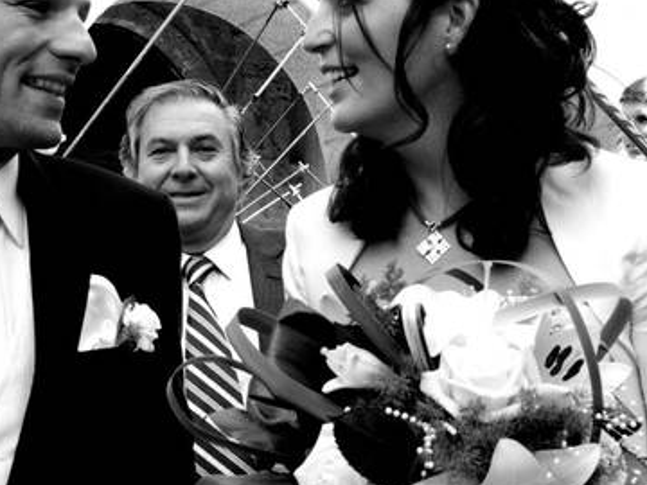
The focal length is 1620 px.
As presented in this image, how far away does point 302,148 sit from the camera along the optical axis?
15.5 metres

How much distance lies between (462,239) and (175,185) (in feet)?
7.75

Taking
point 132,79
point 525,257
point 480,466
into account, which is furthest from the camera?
point 132,79

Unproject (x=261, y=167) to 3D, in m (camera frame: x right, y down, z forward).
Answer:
(-0.58, -0.71, 15.33)

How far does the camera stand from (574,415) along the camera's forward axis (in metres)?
2.30

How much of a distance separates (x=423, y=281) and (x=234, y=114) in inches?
115

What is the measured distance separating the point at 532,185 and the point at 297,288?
1.50 ft

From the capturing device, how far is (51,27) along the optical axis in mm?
3036

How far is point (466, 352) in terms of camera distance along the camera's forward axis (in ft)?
7.38

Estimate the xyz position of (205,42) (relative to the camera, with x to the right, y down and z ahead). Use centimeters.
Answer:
(-113, -193, 1556)

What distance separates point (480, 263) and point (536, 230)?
0.15 m

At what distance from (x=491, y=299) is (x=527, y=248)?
1.21ft

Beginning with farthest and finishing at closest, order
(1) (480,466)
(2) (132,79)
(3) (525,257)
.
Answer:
(2) (132,79) → (3) (525,257) → (1) (480,466)

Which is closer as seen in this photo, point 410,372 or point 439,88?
point 410,372

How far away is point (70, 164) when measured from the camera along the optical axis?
3196mm

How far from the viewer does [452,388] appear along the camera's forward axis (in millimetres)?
2242

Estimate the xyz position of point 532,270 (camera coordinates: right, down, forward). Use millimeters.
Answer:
(310, 41, 2401)

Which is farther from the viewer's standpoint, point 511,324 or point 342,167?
point 342,167

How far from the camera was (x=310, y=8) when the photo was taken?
13.9m

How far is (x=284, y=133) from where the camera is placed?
1556 centimetres

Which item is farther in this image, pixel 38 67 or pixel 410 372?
pixel 38 67

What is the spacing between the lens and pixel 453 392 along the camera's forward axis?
7.36 ft

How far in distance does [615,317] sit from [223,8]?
12.8m
